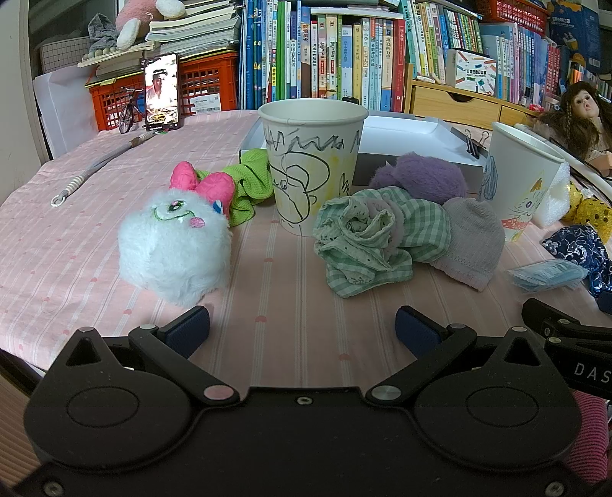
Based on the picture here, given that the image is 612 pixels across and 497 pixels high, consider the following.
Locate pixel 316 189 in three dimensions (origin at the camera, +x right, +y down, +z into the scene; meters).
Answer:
(0.008, -0.034, 0.185)

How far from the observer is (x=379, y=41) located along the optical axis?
50.0cm

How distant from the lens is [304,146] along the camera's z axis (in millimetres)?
163

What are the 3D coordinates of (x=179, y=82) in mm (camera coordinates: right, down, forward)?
(-247, -313, 462)

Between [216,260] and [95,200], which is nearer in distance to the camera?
[216,260]

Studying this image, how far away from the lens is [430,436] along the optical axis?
4.2 cm

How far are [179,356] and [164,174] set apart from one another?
290mm

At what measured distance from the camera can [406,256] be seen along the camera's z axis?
0.162m

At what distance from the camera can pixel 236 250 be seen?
0.199 m

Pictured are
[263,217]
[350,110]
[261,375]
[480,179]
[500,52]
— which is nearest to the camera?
[261,375]

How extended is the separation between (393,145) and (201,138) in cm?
29.1

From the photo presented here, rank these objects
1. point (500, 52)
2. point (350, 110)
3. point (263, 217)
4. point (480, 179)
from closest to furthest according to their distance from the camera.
1. point (350, 110)
2. point (263, 217)
3. point (480, 179)
4. point (500, 52)

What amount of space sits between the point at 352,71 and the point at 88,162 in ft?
1.862

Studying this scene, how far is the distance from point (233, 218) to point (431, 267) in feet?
0.497

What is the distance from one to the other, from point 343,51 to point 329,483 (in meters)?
0.682

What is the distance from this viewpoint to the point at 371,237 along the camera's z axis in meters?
0.135

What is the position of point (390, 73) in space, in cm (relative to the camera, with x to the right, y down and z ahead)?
(19.2, -37.4, 54.1)

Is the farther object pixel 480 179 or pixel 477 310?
pixel 480 179

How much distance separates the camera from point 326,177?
17.9 centimetres

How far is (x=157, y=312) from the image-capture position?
0.497 feet

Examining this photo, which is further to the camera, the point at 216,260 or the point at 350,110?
the point at 350,110

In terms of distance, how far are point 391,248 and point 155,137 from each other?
0.473 m

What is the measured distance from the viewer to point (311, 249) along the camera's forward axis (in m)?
0.199
